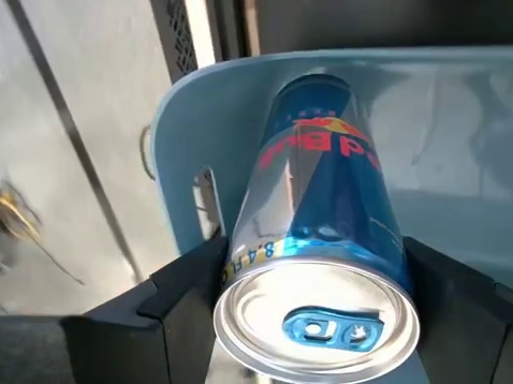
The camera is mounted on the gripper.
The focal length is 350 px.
how far is the hand from the can lid at the finger tips
Reply in plain English.
Approximately 0.028 m.
